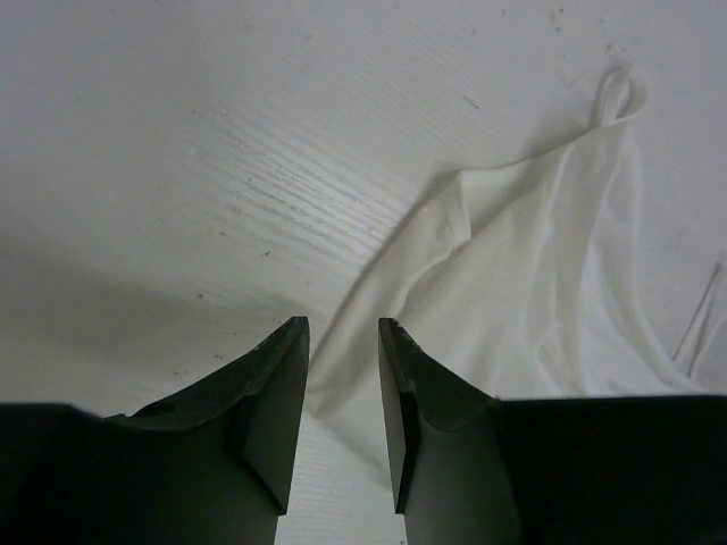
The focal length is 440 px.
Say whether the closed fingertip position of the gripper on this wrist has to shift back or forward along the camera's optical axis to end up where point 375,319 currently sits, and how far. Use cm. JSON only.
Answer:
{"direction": "forward", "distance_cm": 4.5}

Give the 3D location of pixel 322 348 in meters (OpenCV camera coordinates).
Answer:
(-0.014, 0.029, 0.185)

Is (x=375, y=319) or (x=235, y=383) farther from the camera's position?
(x=375, y=319)

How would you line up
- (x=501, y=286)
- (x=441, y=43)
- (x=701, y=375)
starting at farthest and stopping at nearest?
1. (x=701, y=375)
2. (x=501, y=286)
3. (x=441, y=43)

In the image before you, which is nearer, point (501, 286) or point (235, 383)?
point (235, 383)

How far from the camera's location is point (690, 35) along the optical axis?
0.863 feet

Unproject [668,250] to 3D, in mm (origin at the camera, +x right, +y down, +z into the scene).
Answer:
(206, -19, 288)

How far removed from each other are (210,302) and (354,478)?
10.6cm

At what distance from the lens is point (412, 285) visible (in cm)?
20.1

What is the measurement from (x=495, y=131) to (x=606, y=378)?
0.578 feet

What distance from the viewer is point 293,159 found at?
6.61 inches

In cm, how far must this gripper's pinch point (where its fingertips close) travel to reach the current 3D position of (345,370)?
4.8

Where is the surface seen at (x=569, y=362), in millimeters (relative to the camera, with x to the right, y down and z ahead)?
(126, 49, 259)

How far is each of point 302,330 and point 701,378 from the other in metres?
0.34

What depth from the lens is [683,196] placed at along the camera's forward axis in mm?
286

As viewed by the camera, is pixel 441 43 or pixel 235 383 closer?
pixel 235 383

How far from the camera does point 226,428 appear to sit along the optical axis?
6.6cm

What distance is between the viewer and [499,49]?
20.3 centimetres

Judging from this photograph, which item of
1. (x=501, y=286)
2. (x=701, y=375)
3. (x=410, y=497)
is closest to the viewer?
(x=410, y=497)

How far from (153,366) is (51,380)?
1.21 inches

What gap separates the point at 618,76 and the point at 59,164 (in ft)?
0.89

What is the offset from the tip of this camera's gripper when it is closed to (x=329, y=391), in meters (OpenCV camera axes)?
(-0.006, 0.031, 0.040)

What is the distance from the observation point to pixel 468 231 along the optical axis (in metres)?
0.21

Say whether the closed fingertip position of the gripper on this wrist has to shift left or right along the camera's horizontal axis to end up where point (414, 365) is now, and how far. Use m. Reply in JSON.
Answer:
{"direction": "right", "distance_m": 0.018}

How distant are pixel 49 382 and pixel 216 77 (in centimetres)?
11.6

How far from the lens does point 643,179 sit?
0.27 m

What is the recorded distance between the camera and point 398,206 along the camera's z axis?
0.19 meters
